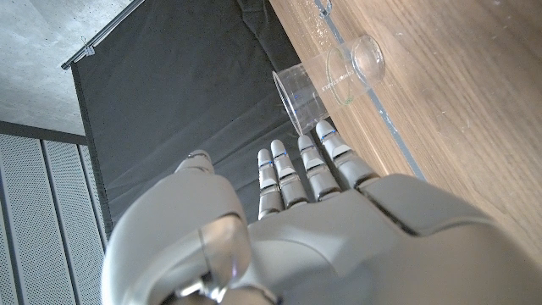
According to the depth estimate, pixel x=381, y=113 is 0.281 m from the camera.
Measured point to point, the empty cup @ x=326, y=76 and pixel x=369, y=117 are 0.147 m apart.
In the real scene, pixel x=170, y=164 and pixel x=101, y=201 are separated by 0.305 m, point to point.
